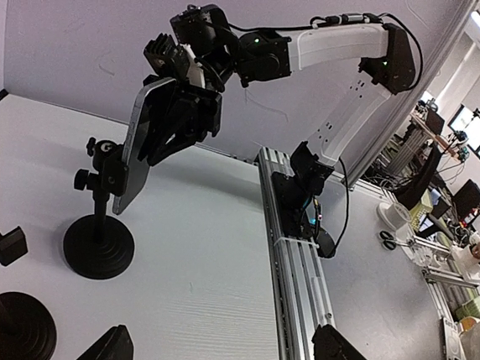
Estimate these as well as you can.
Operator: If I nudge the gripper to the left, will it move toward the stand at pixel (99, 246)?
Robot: Yes.
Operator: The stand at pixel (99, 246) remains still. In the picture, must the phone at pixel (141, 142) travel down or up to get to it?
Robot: down
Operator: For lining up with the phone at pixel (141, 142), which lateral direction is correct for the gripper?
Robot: left
